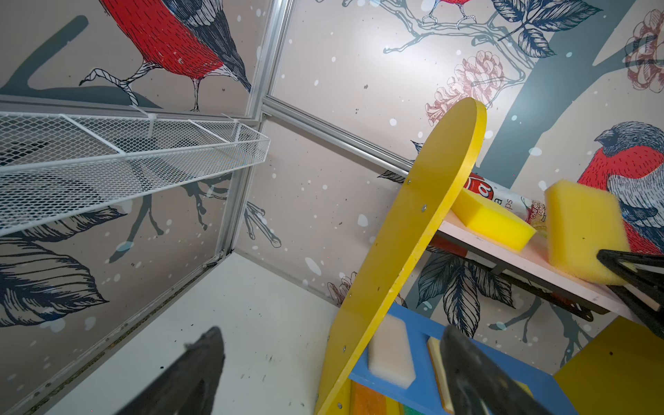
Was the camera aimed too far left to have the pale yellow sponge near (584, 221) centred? yes
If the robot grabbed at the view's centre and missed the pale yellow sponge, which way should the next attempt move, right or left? right
